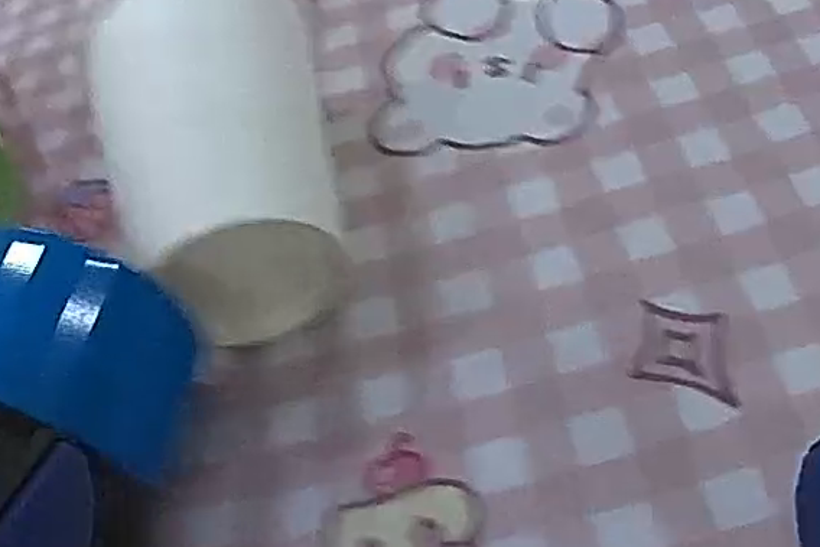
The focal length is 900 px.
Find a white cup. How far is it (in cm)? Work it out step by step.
Location: (201, 61)
Edge pixels: (107, 170), (325, 132)
Span in the image = sqrt((325 - 107)^2 + (170 - 132)^2) = 221 px
True span ≈ 5.6 cm
Depth = focal length * true span / span in the image = 900 * 5.6 / 221 = 22.8 cm
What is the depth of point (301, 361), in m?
0.224
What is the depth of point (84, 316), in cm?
17.6
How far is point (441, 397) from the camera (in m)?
0.207
